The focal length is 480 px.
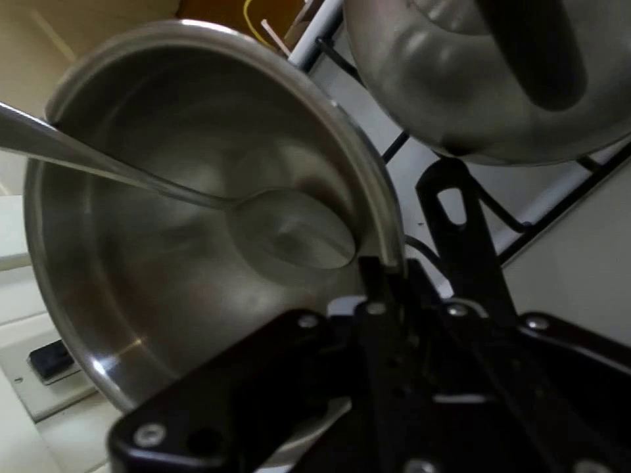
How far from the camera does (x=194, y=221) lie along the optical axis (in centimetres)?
25.7

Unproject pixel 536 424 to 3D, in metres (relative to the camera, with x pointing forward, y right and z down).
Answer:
(0.080, 0.036, 0.031)

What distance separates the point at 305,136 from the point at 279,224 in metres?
0.053

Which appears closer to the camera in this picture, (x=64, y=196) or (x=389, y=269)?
(x=389, y=269)

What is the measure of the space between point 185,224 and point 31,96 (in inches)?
35.81

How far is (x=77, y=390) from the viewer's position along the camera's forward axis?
45.0cm

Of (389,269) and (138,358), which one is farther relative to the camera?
(138,358)

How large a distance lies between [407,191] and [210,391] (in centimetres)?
32.1

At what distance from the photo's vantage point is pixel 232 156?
232mm

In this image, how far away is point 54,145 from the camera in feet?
0.592

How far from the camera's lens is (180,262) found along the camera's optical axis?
10.12 inches

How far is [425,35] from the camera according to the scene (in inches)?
9.32

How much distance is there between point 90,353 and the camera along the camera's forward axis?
23.0cm

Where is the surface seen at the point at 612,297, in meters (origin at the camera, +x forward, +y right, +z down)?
(0.330, 0.199, 0.041)

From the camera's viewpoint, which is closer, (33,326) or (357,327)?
(357,327)

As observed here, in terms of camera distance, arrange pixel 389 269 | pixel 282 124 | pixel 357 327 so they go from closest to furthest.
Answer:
pixel 357 327 → pixel 389 269 → pixel 282 124

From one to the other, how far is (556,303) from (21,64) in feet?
3.689

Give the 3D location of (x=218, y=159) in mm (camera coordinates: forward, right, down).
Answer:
(235, -48, -38)

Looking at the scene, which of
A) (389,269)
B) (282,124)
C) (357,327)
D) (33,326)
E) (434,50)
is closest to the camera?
(357,327)

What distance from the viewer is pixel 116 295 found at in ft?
0.809

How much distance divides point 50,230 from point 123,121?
0.207 feet

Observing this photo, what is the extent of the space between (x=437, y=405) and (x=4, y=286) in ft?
1.716

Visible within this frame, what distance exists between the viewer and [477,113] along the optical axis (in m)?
0.241
